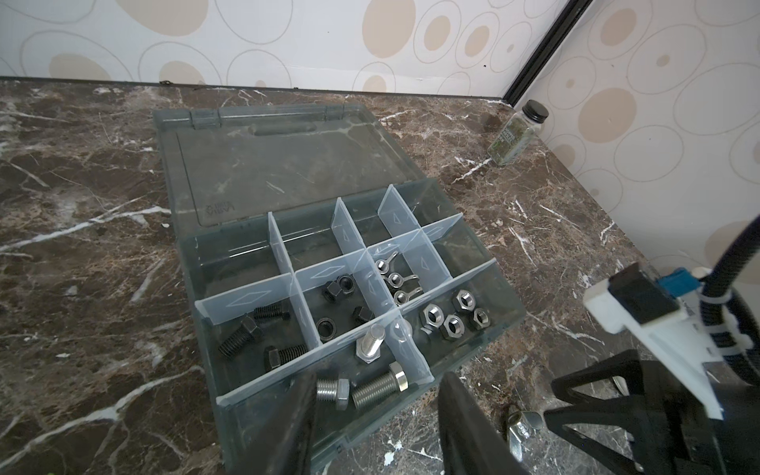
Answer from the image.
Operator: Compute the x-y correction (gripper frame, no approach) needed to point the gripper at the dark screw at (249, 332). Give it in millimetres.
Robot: left 106 mm and down 81 mm
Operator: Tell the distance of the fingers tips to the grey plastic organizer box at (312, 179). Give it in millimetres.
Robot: 309 mm
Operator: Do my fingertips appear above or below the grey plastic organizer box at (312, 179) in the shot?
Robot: below
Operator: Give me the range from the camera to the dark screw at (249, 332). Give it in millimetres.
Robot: 225 mm
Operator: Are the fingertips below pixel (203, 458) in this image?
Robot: no
